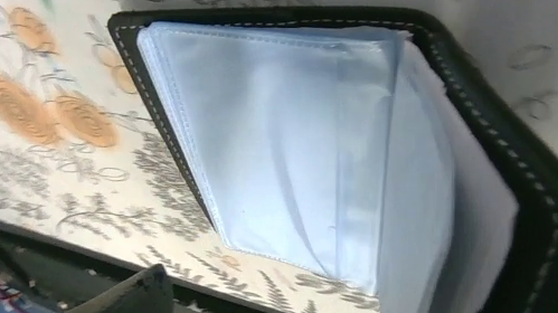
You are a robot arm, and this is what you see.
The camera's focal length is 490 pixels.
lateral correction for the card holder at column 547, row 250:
Right.
